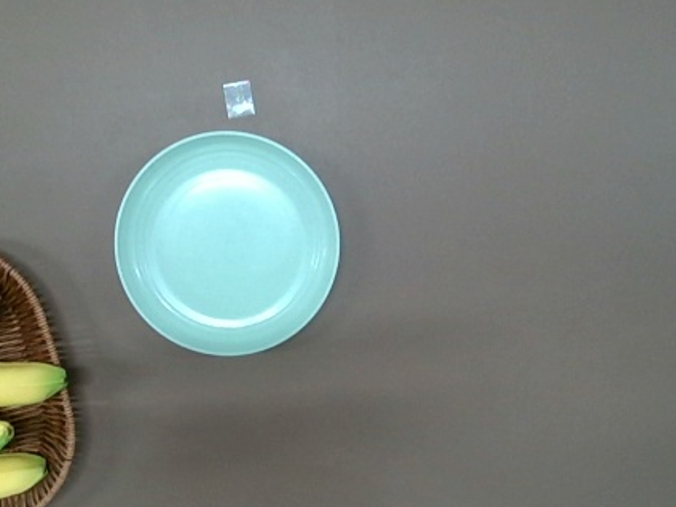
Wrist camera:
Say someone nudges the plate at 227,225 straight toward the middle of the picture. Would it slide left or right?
right
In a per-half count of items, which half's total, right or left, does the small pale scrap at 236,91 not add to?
right
